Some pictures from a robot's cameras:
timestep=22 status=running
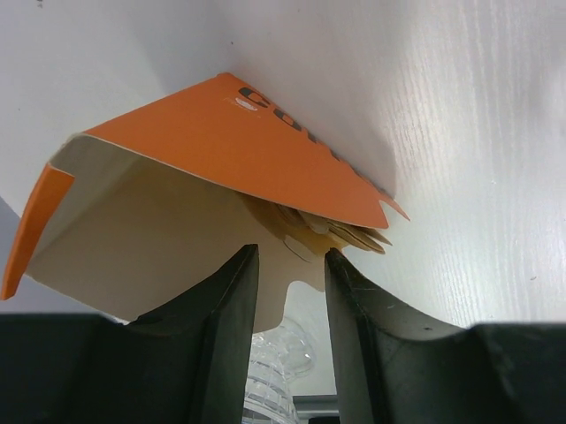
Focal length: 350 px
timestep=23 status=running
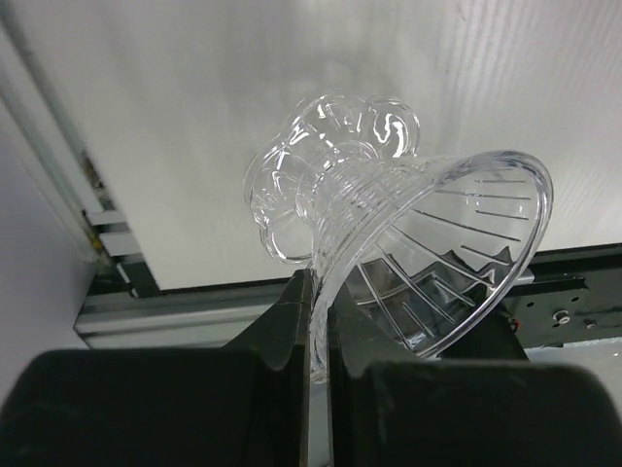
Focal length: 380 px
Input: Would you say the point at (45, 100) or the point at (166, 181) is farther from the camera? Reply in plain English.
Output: That's the point at (166, 181).
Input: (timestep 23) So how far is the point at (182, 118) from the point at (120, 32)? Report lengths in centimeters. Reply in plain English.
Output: About 4.2 cm, straight-line.
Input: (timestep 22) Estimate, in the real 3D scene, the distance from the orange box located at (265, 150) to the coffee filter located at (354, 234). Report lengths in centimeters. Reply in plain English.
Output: About 11.7 cm apart.
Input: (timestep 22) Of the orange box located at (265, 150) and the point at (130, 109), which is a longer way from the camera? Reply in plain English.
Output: It would be the point at (130, 109).
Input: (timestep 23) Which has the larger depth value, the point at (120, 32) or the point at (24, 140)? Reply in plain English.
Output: The more distant is the point at (24, 140).
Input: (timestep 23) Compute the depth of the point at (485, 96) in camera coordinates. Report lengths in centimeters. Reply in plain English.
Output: Approximately 19.2 cm.
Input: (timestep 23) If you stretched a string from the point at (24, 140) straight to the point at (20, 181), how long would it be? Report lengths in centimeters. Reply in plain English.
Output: The distance is about 3.2 cm.
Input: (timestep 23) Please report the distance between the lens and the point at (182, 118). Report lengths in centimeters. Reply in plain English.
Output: I'd estimate 18.2 cm.
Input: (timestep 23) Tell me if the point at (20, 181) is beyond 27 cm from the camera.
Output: no
